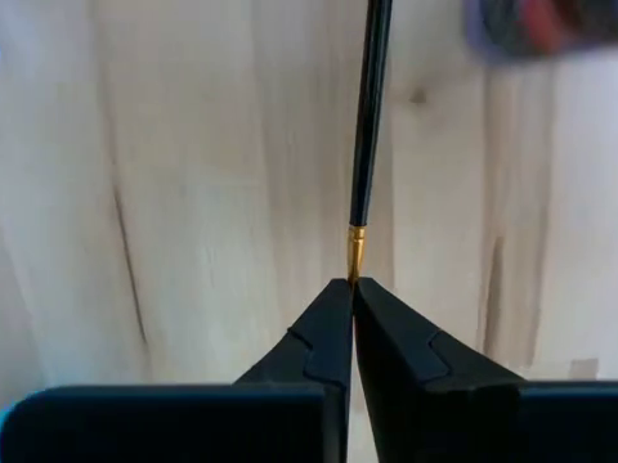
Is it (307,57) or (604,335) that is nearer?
(307,57)

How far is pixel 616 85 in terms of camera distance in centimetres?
13.9

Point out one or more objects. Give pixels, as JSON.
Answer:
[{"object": "thin dark-handled paintbrush", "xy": [367, 122]}]

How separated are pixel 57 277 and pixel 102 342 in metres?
0.029

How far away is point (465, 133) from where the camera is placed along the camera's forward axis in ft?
0.467

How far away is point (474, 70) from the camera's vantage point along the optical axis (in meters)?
0.136

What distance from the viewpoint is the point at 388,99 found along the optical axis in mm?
138

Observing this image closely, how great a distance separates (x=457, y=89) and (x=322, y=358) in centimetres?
11.0

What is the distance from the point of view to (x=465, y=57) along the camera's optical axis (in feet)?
0.443

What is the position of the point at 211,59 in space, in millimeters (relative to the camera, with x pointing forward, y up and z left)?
(132, 54, 31)

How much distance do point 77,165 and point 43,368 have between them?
8.1 centimetres

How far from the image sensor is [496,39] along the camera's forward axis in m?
0.134

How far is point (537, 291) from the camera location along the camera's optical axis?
6.33 inches

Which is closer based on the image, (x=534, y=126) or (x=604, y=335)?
(x=534, y=126)

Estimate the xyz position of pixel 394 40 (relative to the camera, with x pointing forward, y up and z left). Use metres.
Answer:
(0.133, 0.061, -0.028)

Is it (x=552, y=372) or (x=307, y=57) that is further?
(x=552, y=372)

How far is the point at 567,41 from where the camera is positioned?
135 mm
